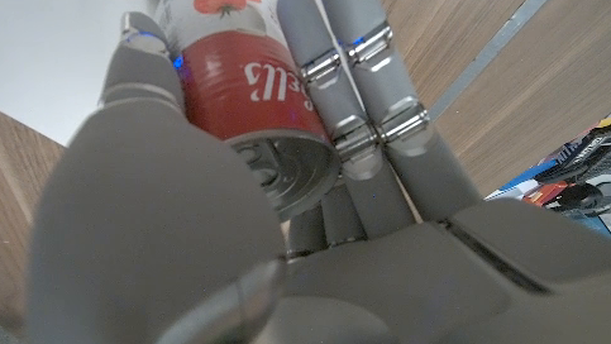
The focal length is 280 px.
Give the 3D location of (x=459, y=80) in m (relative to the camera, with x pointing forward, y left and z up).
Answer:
(0.267, -0.133, 0.074)

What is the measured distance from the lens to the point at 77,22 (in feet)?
0.416

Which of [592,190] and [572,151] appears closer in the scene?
[572,151]

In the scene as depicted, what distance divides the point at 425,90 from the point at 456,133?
0.094 metres

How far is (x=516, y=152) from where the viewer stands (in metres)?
0.411

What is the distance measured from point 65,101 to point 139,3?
0.074 m

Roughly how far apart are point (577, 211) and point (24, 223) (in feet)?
5.343

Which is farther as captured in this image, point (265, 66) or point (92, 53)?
point (92, 53)

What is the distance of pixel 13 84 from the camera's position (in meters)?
0.131

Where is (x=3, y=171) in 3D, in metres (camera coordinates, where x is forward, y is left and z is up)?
(0.187, 0.234, 0.000)

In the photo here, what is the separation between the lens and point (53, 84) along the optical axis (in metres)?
0.141

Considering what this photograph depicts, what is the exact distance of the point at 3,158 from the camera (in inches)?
7.06

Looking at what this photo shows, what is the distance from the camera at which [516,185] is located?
91.1 centimetres

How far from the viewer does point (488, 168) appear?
427 mm

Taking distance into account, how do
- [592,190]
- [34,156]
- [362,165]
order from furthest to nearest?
[592,190]
[34,156]
[362,165]

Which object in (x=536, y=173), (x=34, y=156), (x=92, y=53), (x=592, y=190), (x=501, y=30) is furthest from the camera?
(x=592, y=190)

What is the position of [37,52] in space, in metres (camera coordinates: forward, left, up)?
(0.128, 0.139, 0.057)

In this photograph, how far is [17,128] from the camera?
0.167 meters

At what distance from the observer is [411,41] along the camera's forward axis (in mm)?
218

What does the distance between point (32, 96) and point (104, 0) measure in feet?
0.227

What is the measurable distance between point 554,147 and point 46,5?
0.556 meters

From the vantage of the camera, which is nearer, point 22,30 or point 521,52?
point 22,30
